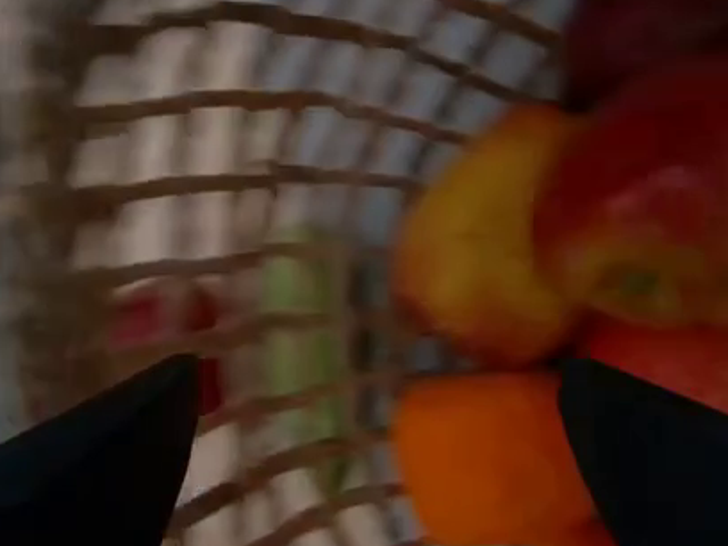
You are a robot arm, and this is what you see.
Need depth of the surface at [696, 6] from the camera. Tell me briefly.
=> The z-distance from the camera to the surface at [696, 6] is 0.153 metres.
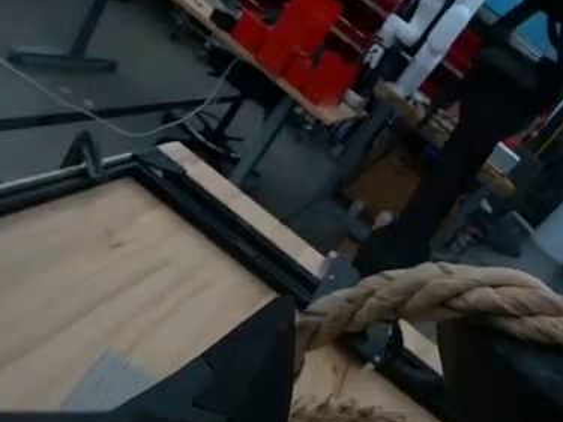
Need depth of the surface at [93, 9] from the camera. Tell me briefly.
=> The z-distance from the camera to the surface at [93, 9] is 2.957 metres.
